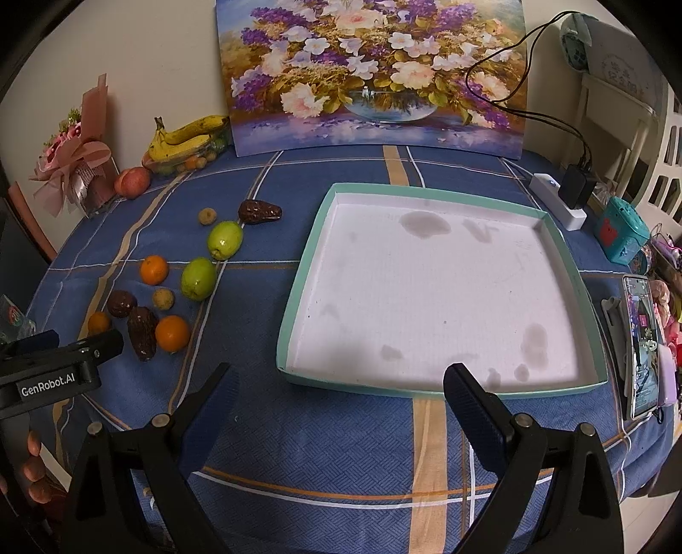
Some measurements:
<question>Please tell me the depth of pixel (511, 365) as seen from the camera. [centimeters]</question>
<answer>18.3cm</answer>
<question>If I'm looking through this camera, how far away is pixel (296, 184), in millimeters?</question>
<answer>355mm</answer>
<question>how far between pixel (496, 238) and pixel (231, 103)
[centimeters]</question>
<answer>51.0cm</answer>
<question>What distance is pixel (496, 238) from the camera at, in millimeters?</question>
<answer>268mm</answer>
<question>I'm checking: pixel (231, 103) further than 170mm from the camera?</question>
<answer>Yep</answer>
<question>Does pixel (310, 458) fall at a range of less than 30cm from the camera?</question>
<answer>Yep</answer>
